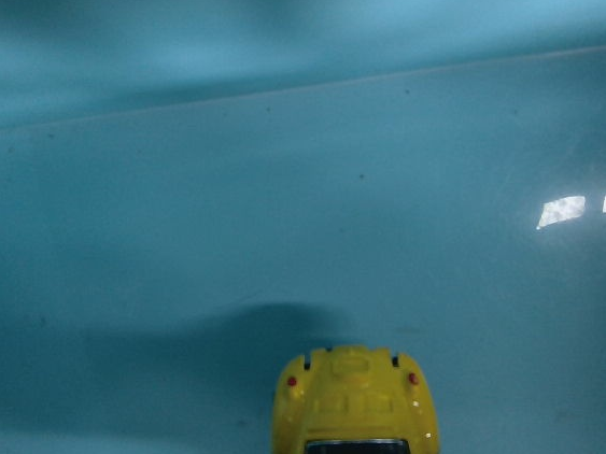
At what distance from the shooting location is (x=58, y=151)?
17.1cm

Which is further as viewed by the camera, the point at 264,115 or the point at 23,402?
the point at 23,402

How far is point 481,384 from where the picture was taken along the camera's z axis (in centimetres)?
17.8

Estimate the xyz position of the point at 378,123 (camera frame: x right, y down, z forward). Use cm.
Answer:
(2.5, -3.4, 16.5)

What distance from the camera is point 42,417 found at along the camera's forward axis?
188 mm

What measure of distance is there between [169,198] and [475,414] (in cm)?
13.4

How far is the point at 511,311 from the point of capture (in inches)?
6.82

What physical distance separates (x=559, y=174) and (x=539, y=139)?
0.045 ft

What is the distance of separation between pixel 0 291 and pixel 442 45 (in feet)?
0.57

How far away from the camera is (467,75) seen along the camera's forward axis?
6.35 inches

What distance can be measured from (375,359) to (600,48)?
0.12 m

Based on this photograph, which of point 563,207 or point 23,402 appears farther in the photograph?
point 23,402

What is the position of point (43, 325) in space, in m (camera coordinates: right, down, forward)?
(-0.094, 0.036, 0.182)

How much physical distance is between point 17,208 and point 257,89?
93mm

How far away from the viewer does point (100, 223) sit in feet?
0.57

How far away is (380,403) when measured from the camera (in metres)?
0.12

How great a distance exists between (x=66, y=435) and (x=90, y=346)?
0.04 m

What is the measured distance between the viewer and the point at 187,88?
0.17 metres

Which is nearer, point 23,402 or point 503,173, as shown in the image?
point 503,173

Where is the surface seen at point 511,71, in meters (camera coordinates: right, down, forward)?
(0.067, -0.050, 0.160)

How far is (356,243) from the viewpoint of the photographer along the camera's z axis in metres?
0.17
